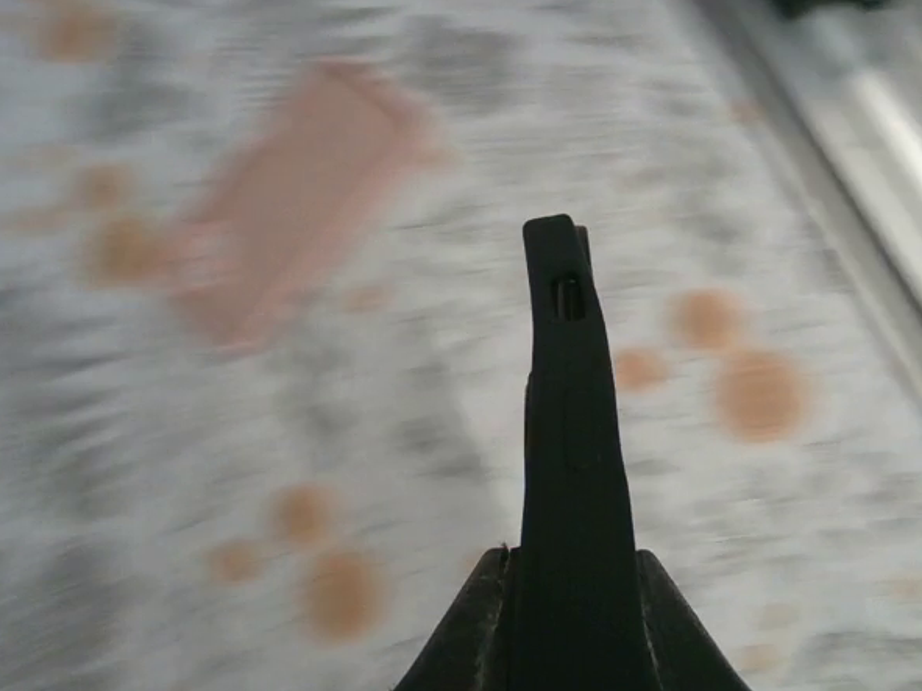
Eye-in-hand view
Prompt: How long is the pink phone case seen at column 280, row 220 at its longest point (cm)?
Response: 15.5 centimeters

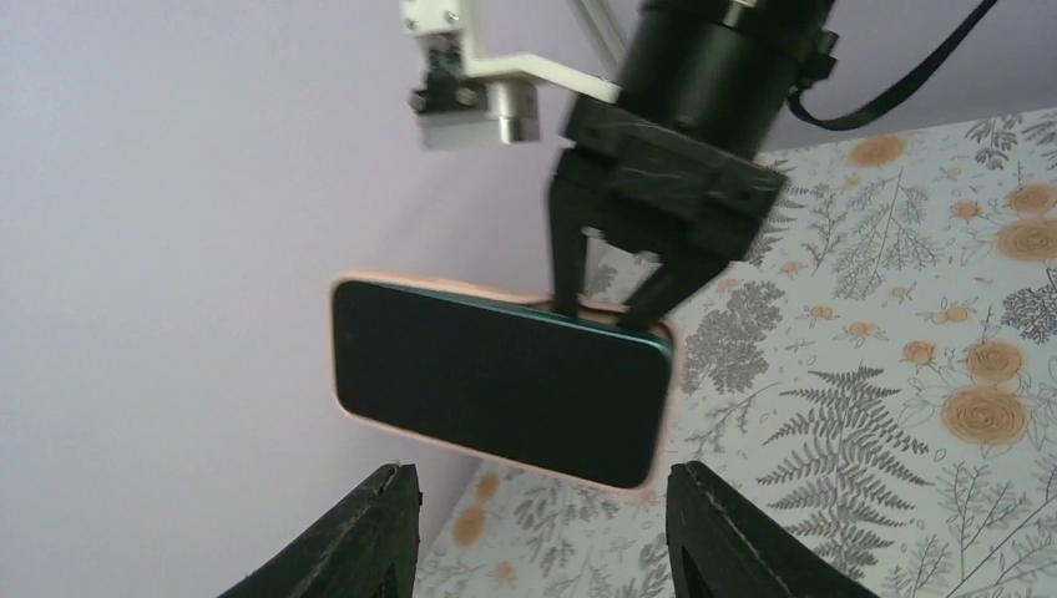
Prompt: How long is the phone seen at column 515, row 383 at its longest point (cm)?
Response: 14.6 centimeters

